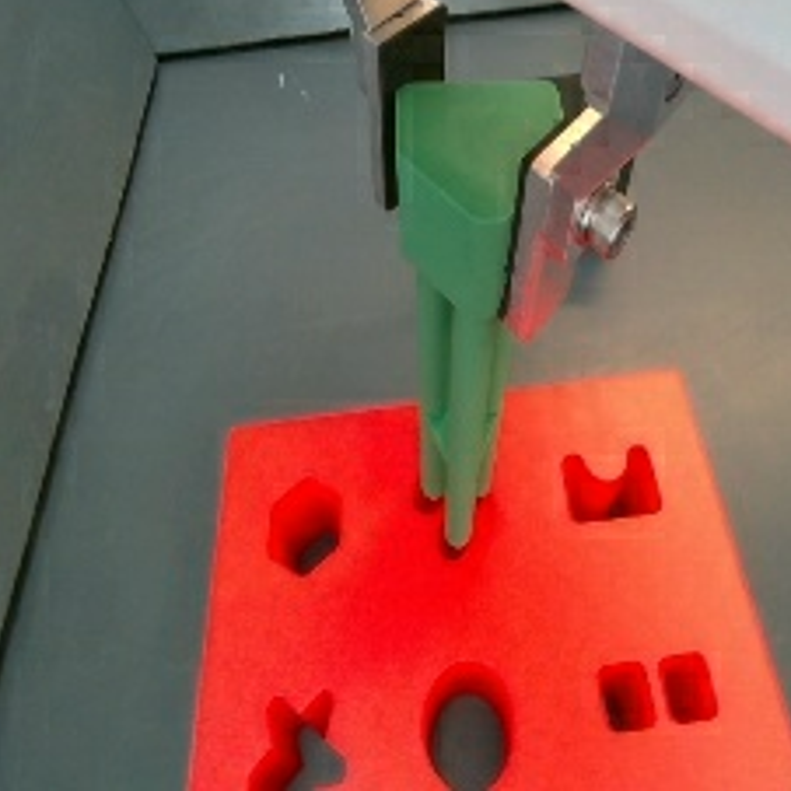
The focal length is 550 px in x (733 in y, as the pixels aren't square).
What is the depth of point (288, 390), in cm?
34.2
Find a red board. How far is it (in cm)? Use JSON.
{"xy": [614, 631], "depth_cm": 22.2}
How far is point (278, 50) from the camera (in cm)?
51.0
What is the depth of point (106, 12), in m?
0.46
